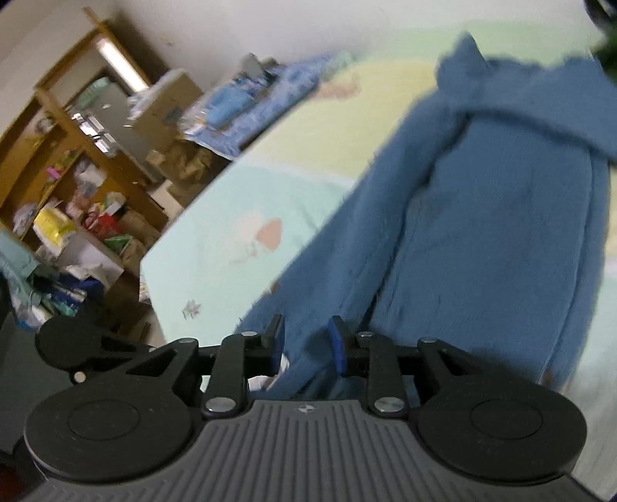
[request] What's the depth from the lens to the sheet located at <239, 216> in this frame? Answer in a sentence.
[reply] In this image, the depth of the sheet located at <239, 216> is roughly 13.5 in.
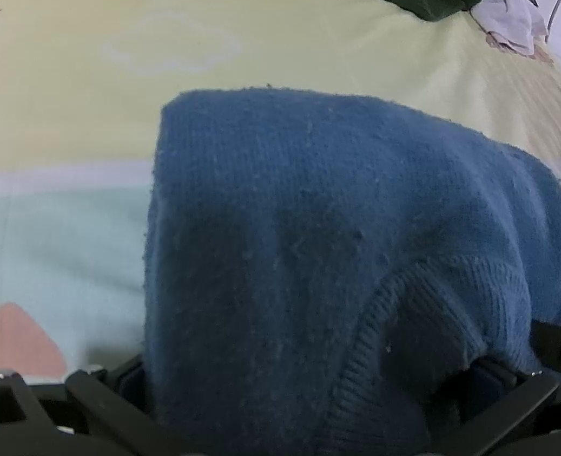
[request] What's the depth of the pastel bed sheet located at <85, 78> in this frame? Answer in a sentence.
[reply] In this image, the depth of the pastel bed sheet located at <85, 78> is roughly 8.7 in.
